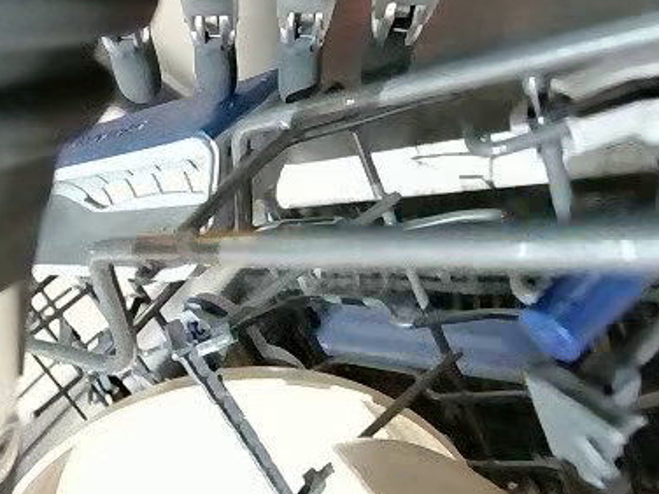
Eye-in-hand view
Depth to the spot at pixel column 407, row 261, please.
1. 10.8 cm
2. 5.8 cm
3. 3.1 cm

1. 10.8 cm

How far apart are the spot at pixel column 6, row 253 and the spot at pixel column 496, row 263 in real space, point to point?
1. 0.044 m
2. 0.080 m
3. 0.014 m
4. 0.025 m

2. 0.080 m

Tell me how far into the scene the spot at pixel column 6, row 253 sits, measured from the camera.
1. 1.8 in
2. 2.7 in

2. 2.7 in

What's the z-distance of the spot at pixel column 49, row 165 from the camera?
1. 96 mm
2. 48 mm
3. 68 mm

3. 68 mm

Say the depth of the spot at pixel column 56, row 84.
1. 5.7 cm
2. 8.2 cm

1. 5.7 cm

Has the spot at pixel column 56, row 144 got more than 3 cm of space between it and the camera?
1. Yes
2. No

1. Yes

